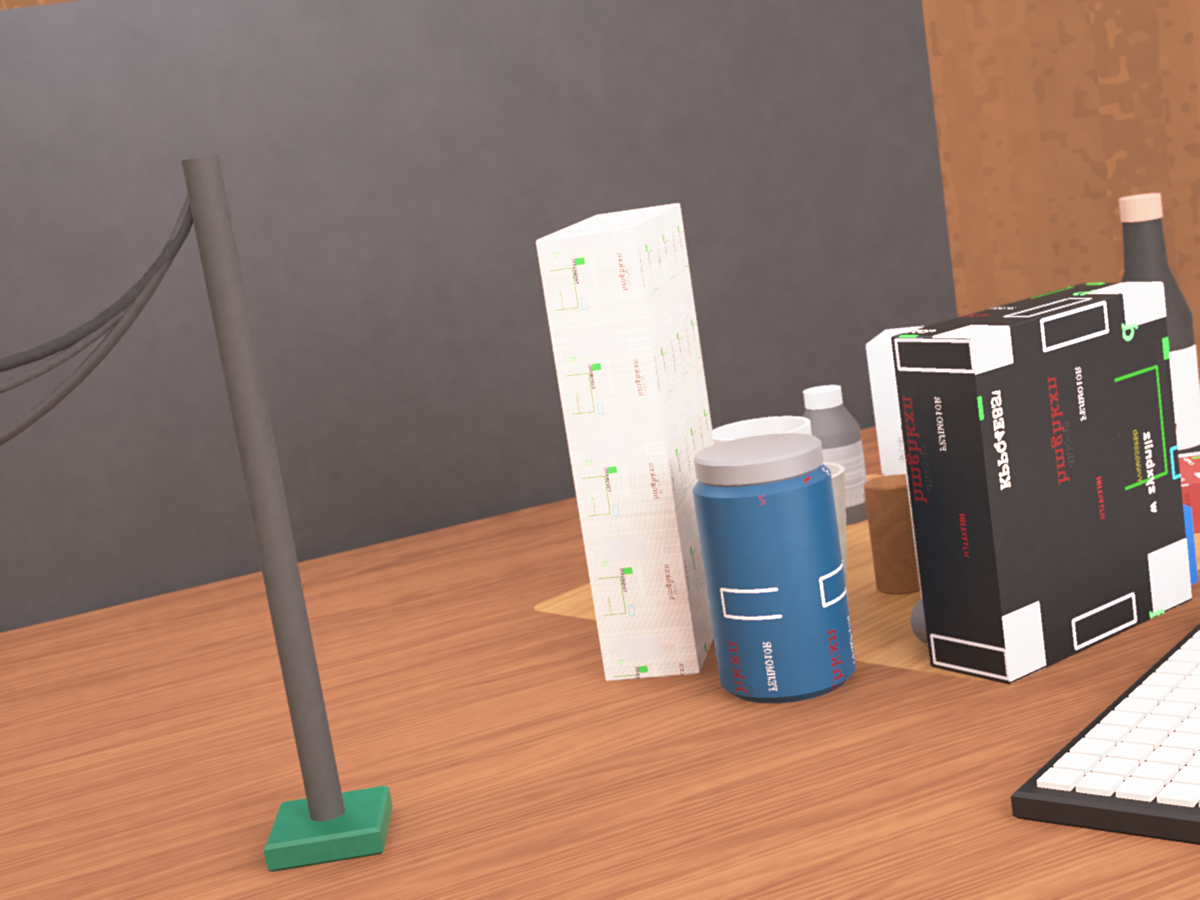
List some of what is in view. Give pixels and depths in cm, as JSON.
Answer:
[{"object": "cylinder", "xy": [891, 534], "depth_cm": 116.7}]

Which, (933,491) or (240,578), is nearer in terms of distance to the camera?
(933,491)

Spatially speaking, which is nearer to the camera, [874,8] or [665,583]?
[665,583]

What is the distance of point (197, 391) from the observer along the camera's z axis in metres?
1.517

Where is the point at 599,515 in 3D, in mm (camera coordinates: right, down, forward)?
(0, 41, 1066)

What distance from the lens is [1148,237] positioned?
1.278 meters

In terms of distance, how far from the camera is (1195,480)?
1208mm

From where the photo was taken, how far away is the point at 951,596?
99.4cm

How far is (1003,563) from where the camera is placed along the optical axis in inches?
37.91

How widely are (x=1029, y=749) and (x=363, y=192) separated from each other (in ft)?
2.918

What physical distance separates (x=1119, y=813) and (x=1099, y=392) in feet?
1.029

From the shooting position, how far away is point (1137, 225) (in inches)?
50.34

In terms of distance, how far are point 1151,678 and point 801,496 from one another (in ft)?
0.698

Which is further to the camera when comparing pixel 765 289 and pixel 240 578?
pixel 765 289

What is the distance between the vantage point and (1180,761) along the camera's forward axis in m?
0.795

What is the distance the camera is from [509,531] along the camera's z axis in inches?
60.89

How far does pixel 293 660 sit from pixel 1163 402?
543mm

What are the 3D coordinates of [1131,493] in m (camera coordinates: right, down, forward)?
(0.319, 0.026, 1.026)
